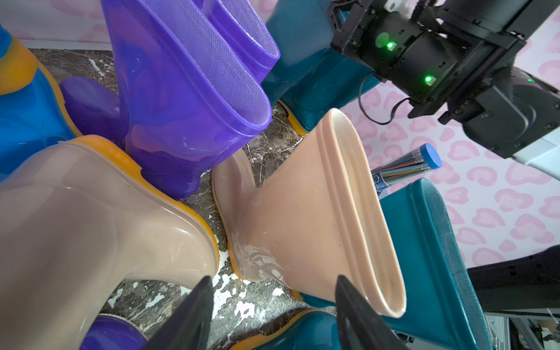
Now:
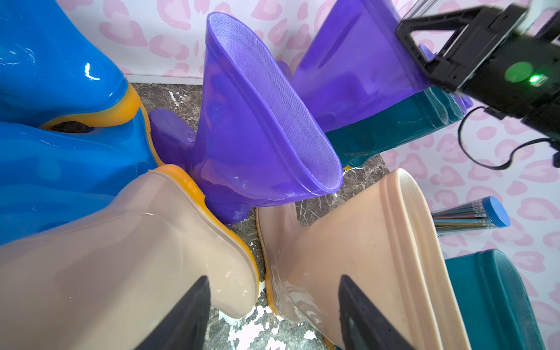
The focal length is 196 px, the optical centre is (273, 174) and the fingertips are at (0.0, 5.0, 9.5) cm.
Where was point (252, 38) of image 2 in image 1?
out of view
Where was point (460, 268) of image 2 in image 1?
[396, 198]
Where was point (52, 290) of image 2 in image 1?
out of view
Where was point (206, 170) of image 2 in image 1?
[136, 136]
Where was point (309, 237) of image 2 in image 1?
[261, 194]
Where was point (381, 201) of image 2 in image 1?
[318, 141]
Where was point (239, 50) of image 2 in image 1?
out of view
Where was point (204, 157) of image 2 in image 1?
[129, 122]
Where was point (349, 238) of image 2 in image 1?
[293, 184]
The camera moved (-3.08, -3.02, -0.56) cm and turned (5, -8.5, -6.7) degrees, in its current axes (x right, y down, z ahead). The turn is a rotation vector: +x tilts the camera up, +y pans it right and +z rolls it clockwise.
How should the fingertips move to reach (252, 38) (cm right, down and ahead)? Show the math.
Match in image 1: out of view, so can't triangulate
Depth ~ 17.6 cm
Right of the camera ~ -1.9 cm
Down from the camera ~ -11.5 cm
Offset = (right, down, depth) - fingertips = (-1.9, -11.5, 17.6) - (0.0, 5.0, 9.5) = (-1.9, -16.5, 8.1) cm
Would the fingertips close on that exact spot? no
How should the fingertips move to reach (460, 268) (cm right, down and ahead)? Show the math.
Match in image 1: (396, 198)
Lens distortion: small, but non-square pixels can throw off triangulation
Depth ~ 22.9 cm
Right of the camera ~ 22.0 cm
Down from the camera ~ 10.3 cm
Offset = (right, down, depth) - fingertips = (22.0, 10.3, 22.9) - (0.0, 5.0, 9.5) = (22.0, 5.3, 13.4) cm
Would the fingertips close on that exact spot? no
